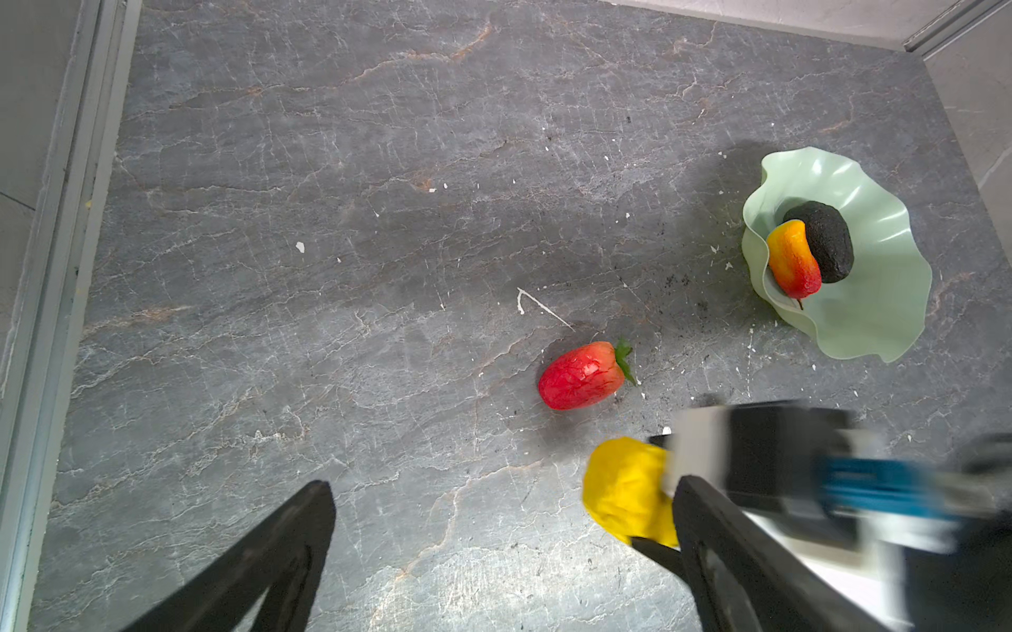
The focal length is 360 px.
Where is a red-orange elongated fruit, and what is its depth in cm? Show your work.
Location: (792, 262)
Endpoints: (780, 225), (804, 297)
Span in pixels = √((804 − 780)² + (297 − 225)²) = 76 px
True span ≈ 7.7 cm
Distance = focal length × true span / span in pixels = 360 × 7.7 / 76 = 36.5 cm
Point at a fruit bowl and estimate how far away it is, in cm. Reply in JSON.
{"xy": [862, 317], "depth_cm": 39.5}
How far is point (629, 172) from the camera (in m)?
0.410
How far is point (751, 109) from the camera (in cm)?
47.9
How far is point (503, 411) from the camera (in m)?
0.321
